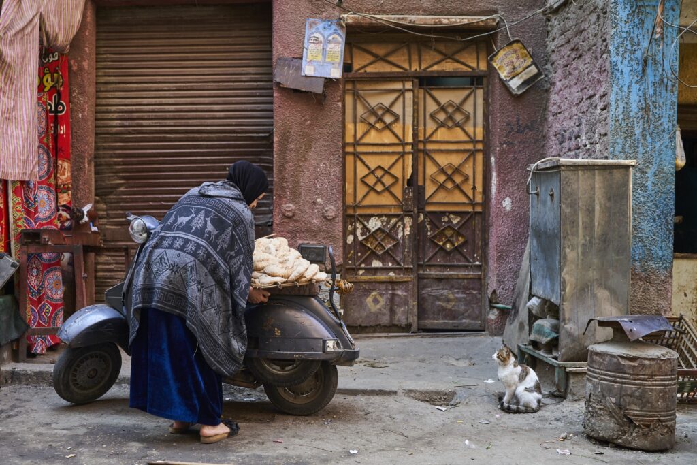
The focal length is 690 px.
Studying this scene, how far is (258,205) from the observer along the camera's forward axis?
726 centimetres

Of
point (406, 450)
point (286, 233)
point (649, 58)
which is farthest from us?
point (286, 233)

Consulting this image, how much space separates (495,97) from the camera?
7.02 metres

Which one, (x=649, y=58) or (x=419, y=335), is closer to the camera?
(x=649, y=58)

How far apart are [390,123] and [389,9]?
115 cm

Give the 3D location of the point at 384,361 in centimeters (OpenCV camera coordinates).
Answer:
(34, 121, 642)

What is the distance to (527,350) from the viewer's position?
18.2 ft

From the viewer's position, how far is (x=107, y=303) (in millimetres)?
4801

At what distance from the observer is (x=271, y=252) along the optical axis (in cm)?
456

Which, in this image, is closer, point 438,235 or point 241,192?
point 241,192

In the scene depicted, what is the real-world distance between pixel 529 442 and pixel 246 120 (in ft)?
14.4

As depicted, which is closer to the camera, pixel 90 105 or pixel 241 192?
pixel 241 192

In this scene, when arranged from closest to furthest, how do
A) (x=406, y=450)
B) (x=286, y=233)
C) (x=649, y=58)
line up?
1. (x=406, y=450)
2. (x=649, y=58)
3. (x=286, y=233)

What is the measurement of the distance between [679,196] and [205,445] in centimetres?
688

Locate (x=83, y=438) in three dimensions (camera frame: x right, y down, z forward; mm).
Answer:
(-1627, 1262, 4207)

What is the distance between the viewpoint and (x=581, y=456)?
13.3 feet

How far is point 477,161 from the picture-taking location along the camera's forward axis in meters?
7.18

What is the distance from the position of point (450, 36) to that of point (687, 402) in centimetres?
414

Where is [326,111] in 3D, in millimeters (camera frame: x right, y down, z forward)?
(-223, -1219, 6898)

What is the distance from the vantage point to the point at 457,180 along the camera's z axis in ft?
23.6

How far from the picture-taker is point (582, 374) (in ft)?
16.5

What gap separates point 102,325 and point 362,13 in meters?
4.06

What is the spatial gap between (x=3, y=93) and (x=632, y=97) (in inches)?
201
